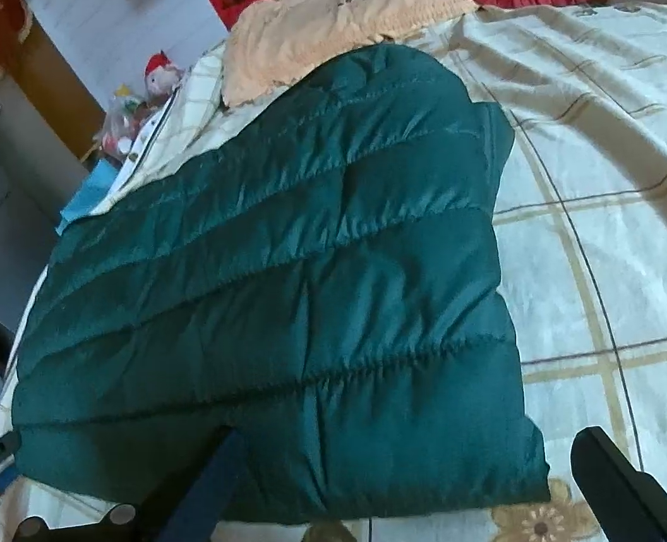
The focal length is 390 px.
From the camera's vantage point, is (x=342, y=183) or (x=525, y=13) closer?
(x=342, y=183)

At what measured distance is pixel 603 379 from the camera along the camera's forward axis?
11.8cm

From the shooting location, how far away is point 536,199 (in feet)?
0.638

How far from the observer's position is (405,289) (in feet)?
0.387

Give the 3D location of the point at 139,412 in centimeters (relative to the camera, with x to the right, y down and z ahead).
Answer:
(-8.9, 5.8, 15.0)

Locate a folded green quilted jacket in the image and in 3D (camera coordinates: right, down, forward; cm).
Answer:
(286,289), at (-1.7, 0.6, 13.8)

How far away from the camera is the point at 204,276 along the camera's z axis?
165 mm

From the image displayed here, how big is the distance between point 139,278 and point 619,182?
0.268m

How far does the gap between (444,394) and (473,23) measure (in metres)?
0.555

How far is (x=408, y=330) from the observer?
111mm

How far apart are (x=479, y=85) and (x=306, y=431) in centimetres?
32.6

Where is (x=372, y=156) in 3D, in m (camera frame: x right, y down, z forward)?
(0.014, -0.046, 0.153)

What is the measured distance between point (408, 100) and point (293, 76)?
31.39 inches

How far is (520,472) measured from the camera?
3.57 inches

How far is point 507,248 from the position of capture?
7.21 inches

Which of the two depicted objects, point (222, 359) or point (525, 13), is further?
point (525, 13)

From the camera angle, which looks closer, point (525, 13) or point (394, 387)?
point (394, 387)

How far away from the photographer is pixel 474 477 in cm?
9.3
